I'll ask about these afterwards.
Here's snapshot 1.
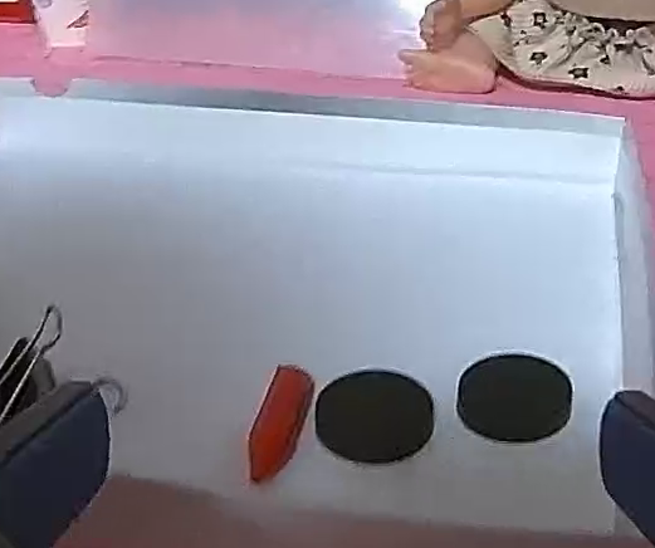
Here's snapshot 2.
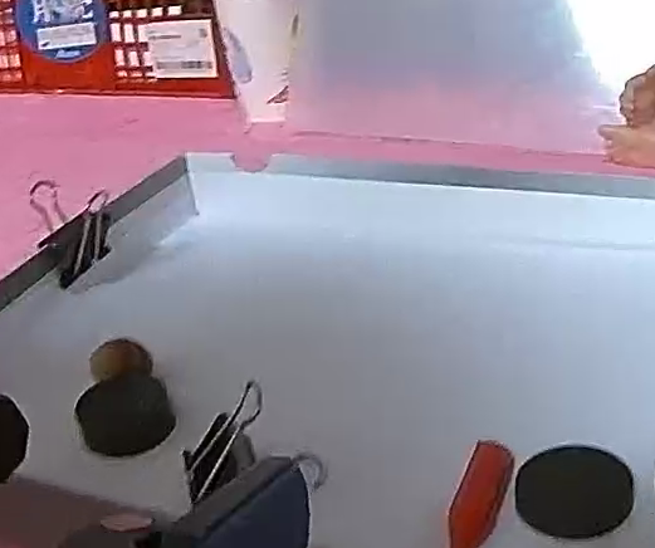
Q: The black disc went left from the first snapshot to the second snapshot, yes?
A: no
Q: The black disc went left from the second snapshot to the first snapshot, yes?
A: yes
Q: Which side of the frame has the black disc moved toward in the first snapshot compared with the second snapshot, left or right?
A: left
